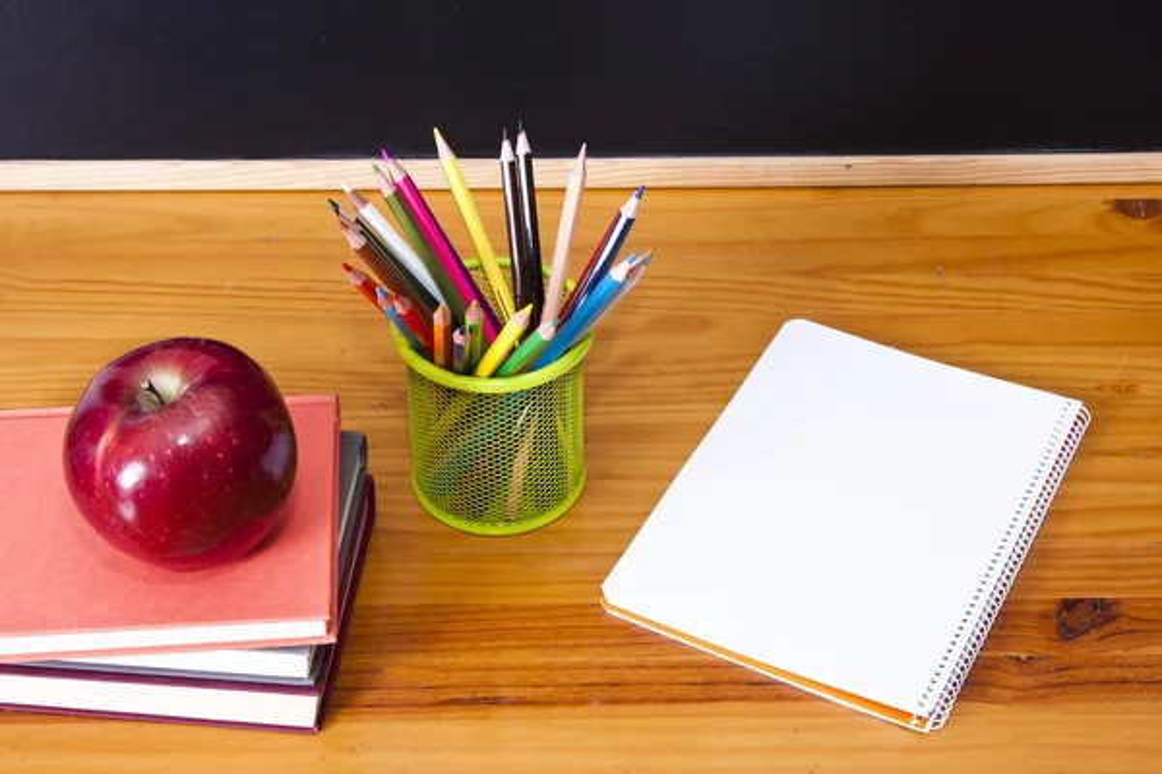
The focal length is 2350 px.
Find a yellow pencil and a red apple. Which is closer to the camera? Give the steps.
Yellow pencil: pixel (475, 227), depth ≈ 99.8 cm
Red apple: pixel (181, 453), depth ≈ 89.4 cm
Depths: 89.4 < 99.8
Answer: red apple
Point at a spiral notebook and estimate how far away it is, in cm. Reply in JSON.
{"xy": [853, 521], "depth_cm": 102.0}
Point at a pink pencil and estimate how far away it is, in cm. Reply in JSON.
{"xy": [442, 246], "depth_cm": 97.9}
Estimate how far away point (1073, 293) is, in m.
1.175
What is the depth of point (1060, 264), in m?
1.196
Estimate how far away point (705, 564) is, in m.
1.001
